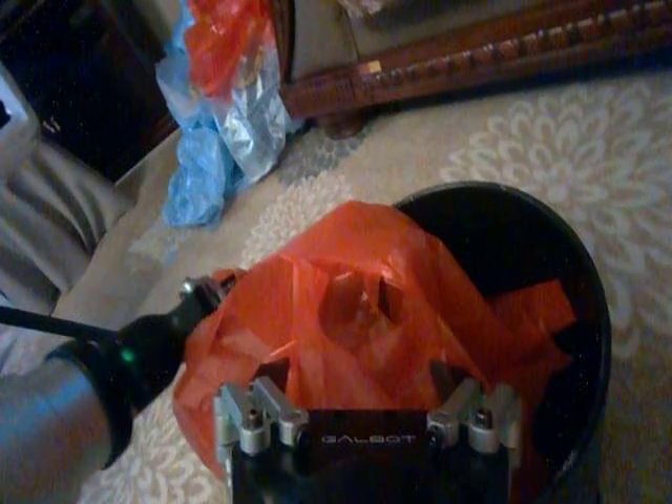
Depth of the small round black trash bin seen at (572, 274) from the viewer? 24.5 centimetres
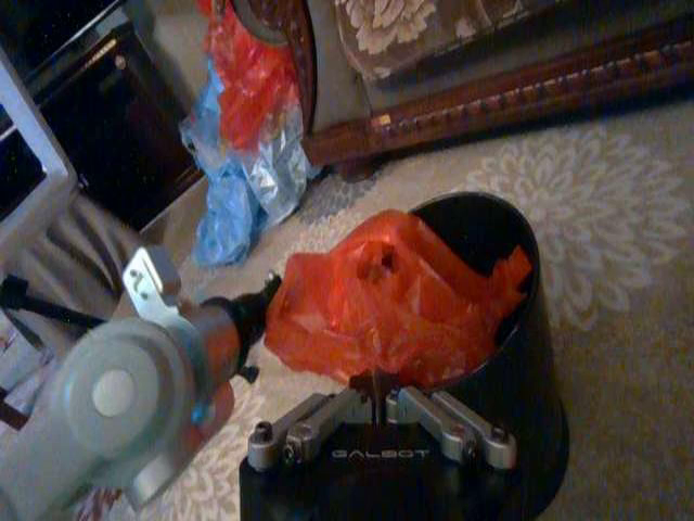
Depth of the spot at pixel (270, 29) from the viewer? 92.4 centimetres
